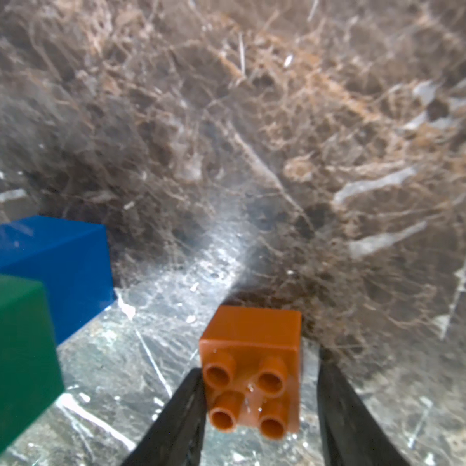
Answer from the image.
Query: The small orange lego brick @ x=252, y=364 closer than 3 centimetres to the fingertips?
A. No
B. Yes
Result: B. Yes
